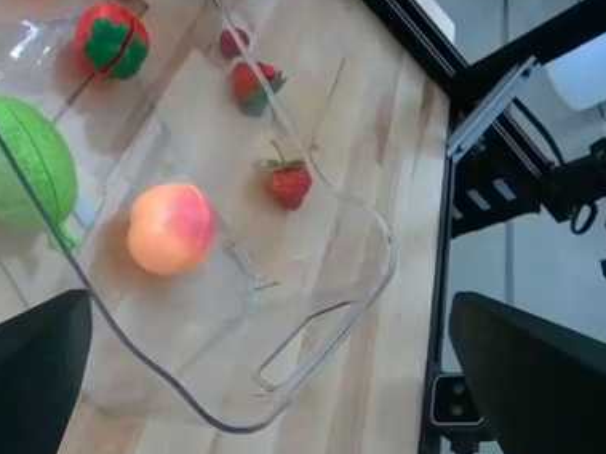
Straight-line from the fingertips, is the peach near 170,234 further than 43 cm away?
No.

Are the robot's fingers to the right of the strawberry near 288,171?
No.

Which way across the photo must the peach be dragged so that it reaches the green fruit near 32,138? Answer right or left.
Left.

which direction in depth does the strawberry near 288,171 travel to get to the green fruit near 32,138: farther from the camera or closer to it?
Closer.

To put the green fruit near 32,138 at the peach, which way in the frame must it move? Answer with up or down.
Down.

